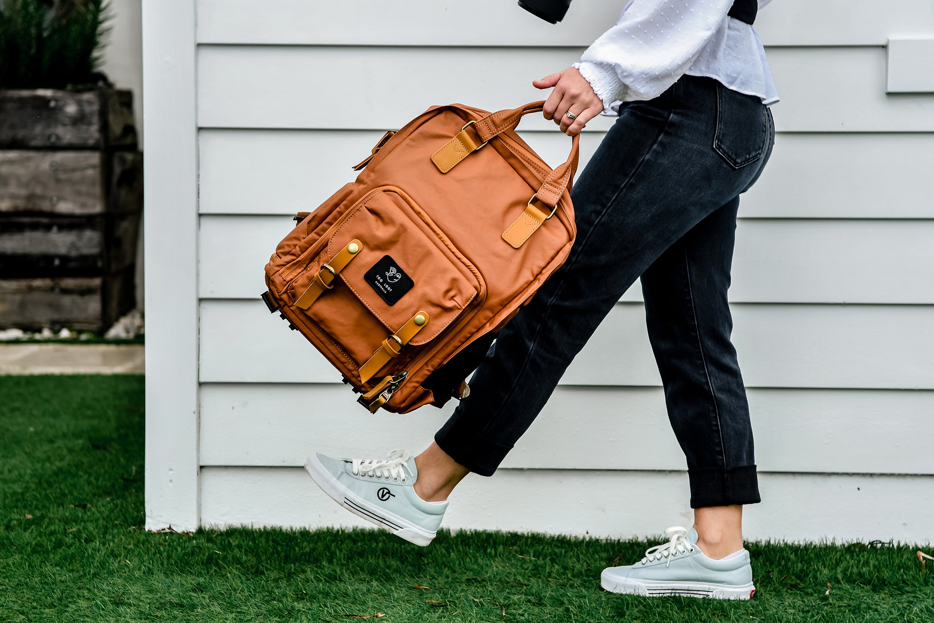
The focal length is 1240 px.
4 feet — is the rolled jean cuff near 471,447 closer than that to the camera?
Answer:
No
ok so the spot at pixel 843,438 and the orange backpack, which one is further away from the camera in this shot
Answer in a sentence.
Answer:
Looking at the spot at pixel 843,438 and the orange backpack, the one further back is the spot at pixel 843,438.
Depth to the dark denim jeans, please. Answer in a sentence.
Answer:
The dark denim jeans have a depth from the camera of 7.1 feet.
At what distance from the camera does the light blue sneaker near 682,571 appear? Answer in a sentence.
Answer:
The distance from the camera to the light blue sneaker near 682,571 is 7.3 feet.
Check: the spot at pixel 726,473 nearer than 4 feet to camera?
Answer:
No
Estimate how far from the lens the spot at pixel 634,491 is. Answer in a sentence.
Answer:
From the look of it, the spot at pixel 634,491 is 8.5 feet from the camera.
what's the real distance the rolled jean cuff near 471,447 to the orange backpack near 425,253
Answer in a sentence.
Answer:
From the rolled jean cuff near 471,447 to the orange backpack near 425,253 it is 1.2 feet.
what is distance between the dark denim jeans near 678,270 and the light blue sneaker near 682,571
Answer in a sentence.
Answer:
Measured in 3D, the distance from the dark denim jeans near 678,270 to the light blue sneaker near 682,571 is 1.8 feet.
